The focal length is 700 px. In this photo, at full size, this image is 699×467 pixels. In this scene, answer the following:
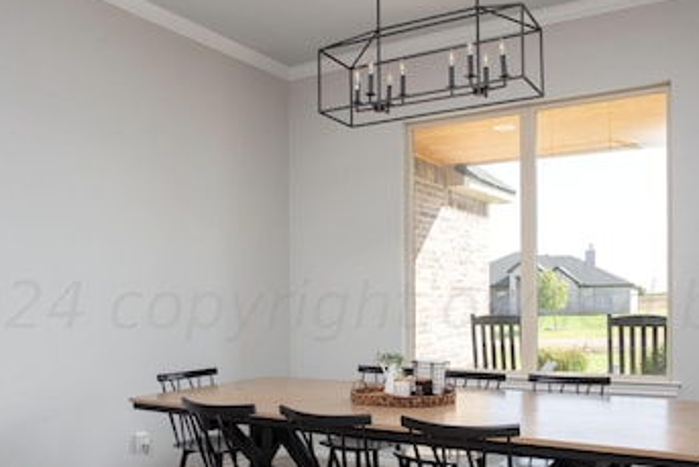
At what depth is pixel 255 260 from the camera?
5.53m

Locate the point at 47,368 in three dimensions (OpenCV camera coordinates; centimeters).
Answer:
(-169, 76, 395)

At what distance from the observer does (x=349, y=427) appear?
8.44 feet

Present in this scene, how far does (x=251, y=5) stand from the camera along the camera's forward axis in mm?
4821

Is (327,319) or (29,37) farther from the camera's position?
(327,319)

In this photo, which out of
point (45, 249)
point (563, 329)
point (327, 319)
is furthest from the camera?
point (327, 319)

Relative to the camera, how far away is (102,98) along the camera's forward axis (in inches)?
174

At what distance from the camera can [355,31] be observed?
527 cm

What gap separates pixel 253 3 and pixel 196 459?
3.13m

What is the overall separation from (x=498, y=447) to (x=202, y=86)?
3.73 meters

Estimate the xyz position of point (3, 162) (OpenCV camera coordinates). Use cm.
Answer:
(-182, -36, 385)

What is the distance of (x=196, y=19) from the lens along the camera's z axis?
16.5 feet

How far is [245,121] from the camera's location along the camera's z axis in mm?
5570

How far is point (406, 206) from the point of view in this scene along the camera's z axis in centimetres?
548

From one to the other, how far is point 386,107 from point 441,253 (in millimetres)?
2193

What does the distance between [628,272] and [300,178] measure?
2.76m

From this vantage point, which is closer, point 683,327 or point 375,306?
point 683,327

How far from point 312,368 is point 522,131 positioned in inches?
97.6

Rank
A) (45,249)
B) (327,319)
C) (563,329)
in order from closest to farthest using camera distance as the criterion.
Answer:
1. (45,249)
2. (563,329)
3. (327,319)

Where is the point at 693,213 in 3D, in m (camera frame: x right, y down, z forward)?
(2.12, -0.12, 4.23)

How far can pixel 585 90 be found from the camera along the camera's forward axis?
470cm

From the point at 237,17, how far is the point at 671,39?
2848 millimetres

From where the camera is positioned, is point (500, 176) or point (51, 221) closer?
point (51, 221)
